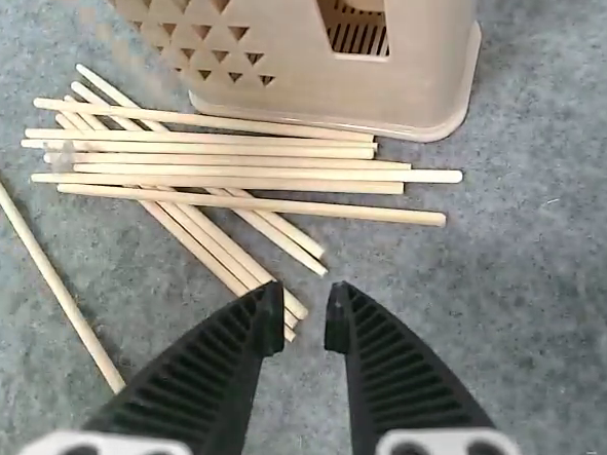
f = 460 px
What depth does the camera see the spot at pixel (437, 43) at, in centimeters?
Its depth is about 15.9 centimeters.

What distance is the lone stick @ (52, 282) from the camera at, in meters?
Roughly 0.244 meters from the viewpoint.

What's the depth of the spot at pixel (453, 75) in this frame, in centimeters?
Maybe 18.3 centimeters.

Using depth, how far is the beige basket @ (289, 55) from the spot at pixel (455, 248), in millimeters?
It's about 107 millimeters.

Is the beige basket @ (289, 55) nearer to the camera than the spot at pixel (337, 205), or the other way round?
The beige basket @ (289, 55) is the nearer one.

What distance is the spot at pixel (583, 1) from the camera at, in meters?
0.224 meters.

